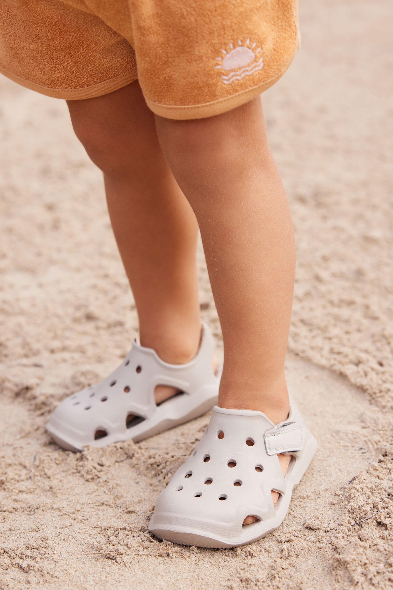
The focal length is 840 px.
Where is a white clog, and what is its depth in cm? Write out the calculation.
Location: (137, 399)
Endpoints: (50, 433), (212, 368)
Apparent size = √((212 − 50)² + (433 − 368)²) = 175 px
True size ≈ 13.5 cm
Depth = focal length × true size ÷ apparent size = 840 × 13.5 ÷ 175 = 64.8 cm
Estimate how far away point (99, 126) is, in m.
0.573
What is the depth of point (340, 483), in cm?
58.6
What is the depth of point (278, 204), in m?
0.539
